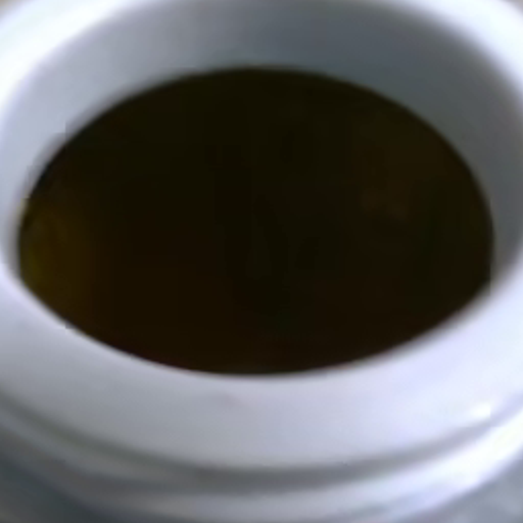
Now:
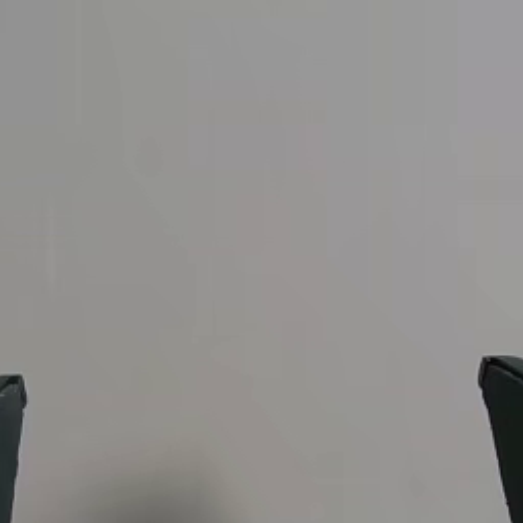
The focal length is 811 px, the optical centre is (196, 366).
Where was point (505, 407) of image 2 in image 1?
on the gripper
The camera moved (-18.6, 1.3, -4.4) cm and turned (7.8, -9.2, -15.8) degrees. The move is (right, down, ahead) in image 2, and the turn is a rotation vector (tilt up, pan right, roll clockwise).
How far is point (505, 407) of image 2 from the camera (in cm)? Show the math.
Same point in image 1: it moves with the camera, so can't triangulate
Estimated depth: about 11.8 cm
